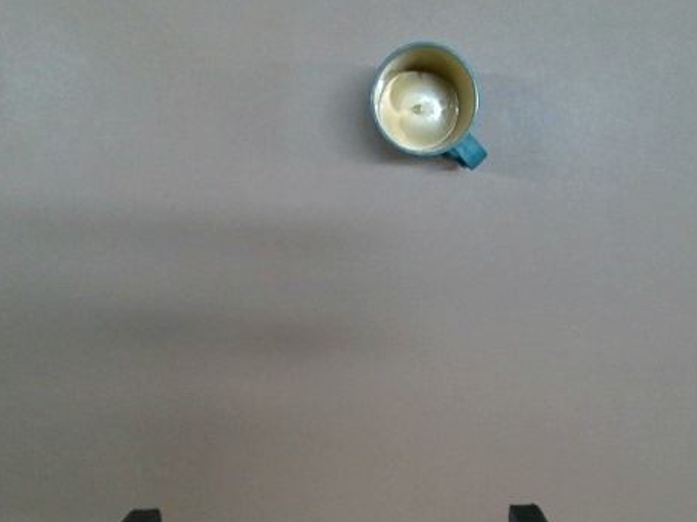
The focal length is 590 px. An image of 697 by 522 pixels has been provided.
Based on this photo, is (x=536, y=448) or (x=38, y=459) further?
(x=38, y=459)

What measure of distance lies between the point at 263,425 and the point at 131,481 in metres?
0.162

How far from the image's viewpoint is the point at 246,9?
1.776 ft

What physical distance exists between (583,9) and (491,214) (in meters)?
0.194

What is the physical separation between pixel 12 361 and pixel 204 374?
200 millimetres

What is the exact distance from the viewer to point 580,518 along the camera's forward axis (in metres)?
0.596

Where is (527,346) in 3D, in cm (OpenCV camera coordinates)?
(17.8, 8.5, 57.0)

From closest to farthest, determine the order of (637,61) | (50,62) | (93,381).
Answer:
(637,61) < (50,62) < (93,381)

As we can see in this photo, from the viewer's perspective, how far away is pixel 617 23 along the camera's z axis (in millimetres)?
517

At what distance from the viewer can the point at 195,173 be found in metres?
0.569

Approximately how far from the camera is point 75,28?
555 mm

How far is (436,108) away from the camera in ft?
1.776

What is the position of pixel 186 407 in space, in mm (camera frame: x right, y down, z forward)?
(-168, 153, 608)

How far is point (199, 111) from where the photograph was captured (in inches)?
22.01

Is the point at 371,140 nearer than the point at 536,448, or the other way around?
the point at 371,140

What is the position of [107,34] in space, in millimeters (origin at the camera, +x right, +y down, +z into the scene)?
(-217, -204, 554)

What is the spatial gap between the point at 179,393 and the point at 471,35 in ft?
1.466

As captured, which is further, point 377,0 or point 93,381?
point 93,381

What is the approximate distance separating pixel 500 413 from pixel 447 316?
117mm

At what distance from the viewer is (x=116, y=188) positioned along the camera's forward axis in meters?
0.577

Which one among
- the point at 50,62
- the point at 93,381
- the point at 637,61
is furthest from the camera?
the point at 93,381

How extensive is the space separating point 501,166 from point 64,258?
433mm

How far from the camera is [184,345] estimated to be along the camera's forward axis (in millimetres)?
597
